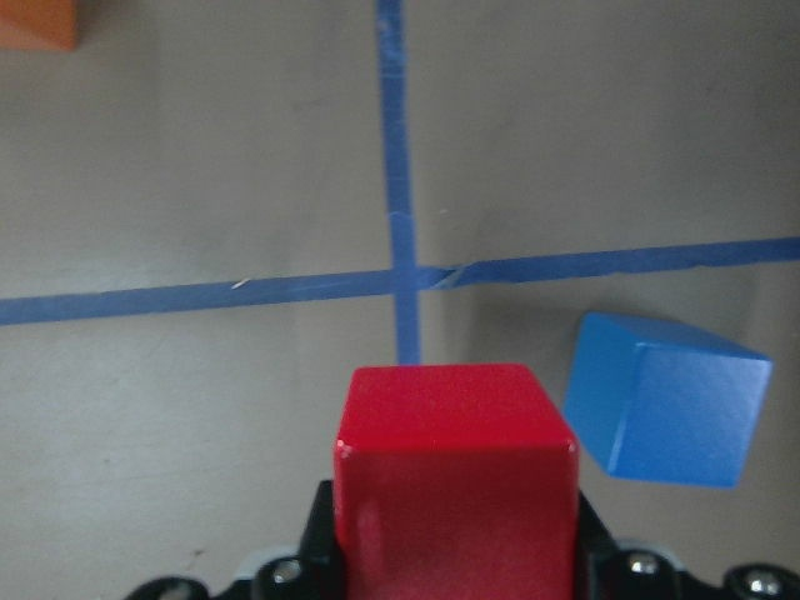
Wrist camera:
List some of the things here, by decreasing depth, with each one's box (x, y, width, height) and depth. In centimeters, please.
- blue cube: [564, 312, 207, 176], 19.4 cm
- orange block: [0, 0, 76, 51], 17.7 cm

